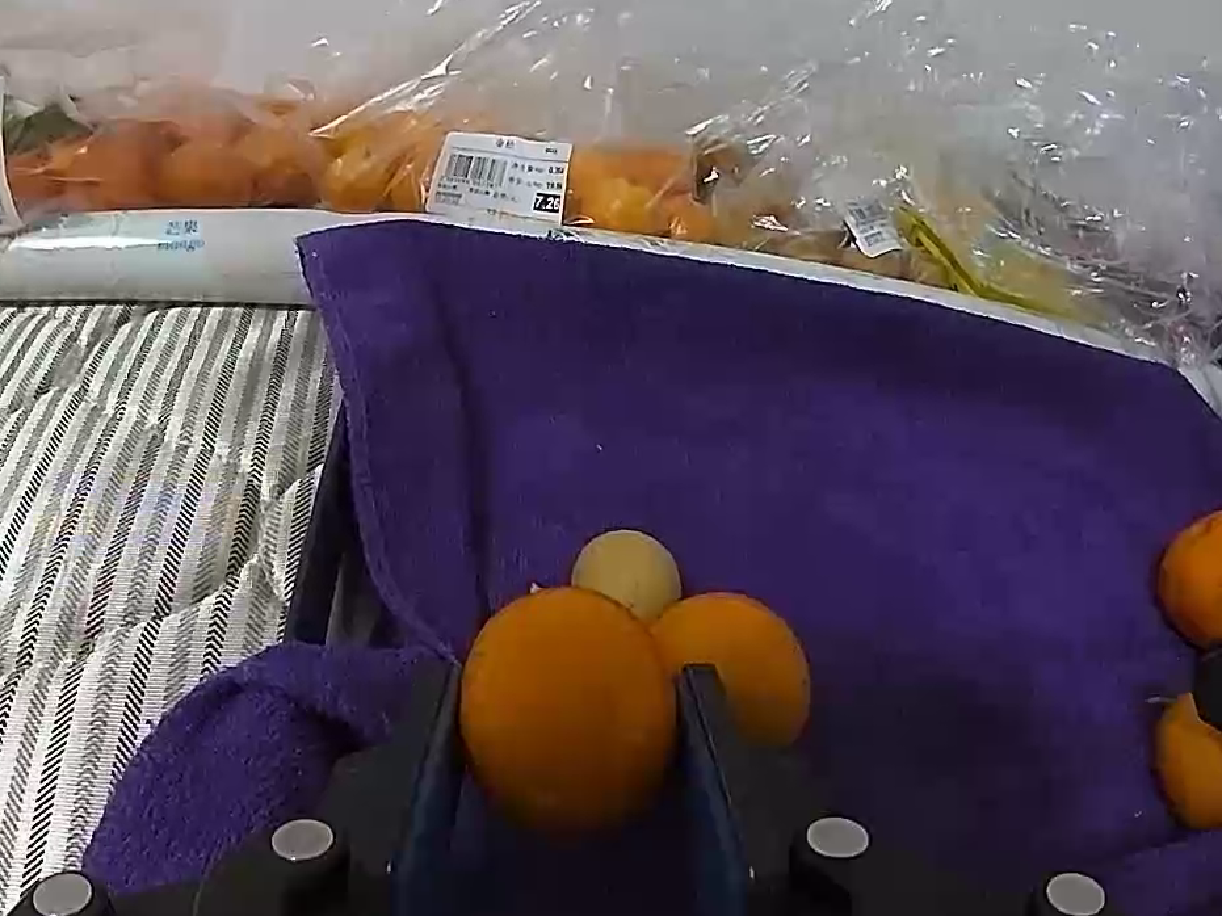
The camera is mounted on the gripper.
For the large orange seen at <567, 697>, is its width over 42 millimetres? Answer: No.
Guess how far the large orange seen at <567, 697> is from the lens. Answer: Approx. 102 millimetres.
What's the range from the camera to the small pale yellow fruit seen at <626, 567>? Answer: Approx. 164 millimetres.
